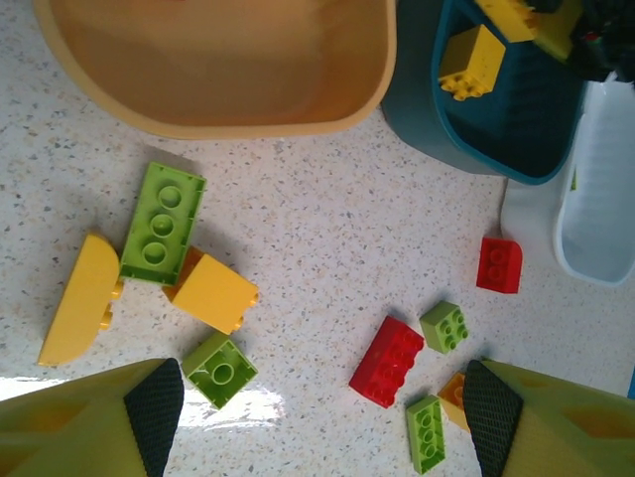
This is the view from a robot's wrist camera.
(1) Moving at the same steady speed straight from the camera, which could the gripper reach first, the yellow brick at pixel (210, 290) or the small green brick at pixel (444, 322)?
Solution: the yellow brick
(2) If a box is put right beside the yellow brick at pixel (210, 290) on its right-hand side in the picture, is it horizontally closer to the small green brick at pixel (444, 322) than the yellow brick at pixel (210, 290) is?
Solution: yes
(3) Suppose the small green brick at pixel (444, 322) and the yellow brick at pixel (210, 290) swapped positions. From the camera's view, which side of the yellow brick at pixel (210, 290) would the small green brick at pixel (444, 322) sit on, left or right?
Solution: left
